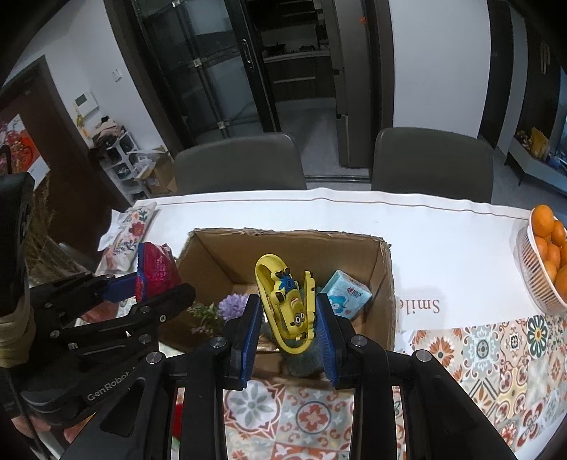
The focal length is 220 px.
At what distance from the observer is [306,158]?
1.81 metres

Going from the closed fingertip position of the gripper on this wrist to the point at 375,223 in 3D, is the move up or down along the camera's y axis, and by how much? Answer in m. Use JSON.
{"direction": "up", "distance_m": 0.077}

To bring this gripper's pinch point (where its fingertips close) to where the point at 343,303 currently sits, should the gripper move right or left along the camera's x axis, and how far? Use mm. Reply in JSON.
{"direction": "right", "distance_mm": 68}

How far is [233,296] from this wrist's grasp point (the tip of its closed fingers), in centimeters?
15.5

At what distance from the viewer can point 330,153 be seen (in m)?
1.80

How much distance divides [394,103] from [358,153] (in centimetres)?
60.6

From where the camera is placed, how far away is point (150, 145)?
4.512 feet

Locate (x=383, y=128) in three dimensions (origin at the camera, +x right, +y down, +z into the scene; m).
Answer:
(0.555, -0.662, 1.036)

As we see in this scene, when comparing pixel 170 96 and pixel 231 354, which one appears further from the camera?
pixel 170 96

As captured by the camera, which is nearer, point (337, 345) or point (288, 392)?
point (337, 345)

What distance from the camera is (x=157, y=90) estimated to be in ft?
3.45

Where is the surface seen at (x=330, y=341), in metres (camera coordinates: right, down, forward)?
(0.017, 0.039, 0.079)

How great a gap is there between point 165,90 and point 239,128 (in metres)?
0.66

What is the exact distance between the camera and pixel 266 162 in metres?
0.49

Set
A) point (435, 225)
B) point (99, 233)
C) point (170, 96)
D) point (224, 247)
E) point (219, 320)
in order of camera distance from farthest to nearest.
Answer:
point (99, 233)
point (170, 96)
point (435, 225)
point (224, 247)
point (219, 320)

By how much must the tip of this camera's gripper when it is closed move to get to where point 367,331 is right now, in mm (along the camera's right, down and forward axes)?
(106, 80, 131)

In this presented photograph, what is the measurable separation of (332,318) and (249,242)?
0.581 feet

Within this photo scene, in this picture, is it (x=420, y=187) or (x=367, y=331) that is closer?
(x=367, y=331)

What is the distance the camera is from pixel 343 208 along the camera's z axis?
43.9 cm

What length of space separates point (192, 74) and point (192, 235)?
4.597 ft

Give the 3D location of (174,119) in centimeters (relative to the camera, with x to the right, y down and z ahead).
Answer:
(-84.7, -94.2, 129.2)

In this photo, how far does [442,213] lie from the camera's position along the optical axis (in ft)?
1.25

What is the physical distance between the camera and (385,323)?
17.1cm

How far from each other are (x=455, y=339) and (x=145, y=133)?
6.540 feet

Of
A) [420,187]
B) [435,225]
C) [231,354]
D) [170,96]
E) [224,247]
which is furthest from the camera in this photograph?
[170,96]

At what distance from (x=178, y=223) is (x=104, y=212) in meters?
1.59

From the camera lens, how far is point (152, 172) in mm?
1370
